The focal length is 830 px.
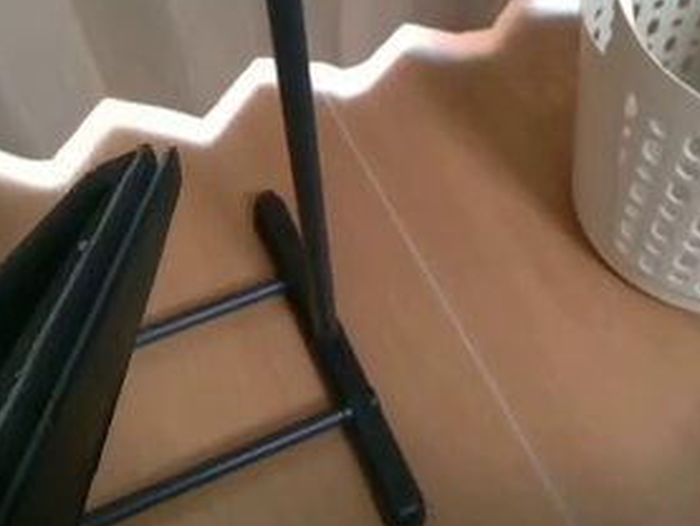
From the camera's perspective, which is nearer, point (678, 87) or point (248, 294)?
point (678, 87)

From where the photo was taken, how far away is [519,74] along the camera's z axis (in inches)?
43.22

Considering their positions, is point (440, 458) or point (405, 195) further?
point (405, 195)

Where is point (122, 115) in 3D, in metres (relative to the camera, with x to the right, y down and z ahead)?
(-0.280, -0.185, 1.033)

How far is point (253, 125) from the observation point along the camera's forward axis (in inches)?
41.70

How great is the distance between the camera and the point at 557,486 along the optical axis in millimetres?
788

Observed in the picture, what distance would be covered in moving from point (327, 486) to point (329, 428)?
0.175 ft

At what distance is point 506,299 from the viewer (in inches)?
35.64

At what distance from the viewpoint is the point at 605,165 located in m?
0.795

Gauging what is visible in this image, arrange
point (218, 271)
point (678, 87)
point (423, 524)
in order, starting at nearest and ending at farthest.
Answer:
point (678, 87), point (423, 524), point (218, 271)

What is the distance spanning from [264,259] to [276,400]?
172 mm

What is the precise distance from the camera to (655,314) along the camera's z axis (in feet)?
2.902

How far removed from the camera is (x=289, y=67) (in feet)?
1.723

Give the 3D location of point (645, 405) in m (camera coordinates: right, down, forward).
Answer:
(0.298, 0.144, 0.829)

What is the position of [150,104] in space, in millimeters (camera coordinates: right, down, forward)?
(-241, -193, 1010)

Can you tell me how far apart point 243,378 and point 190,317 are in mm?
85

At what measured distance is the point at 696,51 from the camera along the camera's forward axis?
0.956 meters

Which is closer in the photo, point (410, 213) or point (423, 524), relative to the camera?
point (423, 524)

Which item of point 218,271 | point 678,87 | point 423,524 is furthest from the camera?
point 218,271

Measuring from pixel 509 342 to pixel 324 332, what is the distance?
7.86 inches

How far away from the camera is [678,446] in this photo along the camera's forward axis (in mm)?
804

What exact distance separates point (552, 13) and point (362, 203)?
1.434 ft

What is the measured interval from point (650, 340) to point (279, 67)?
54.3cm
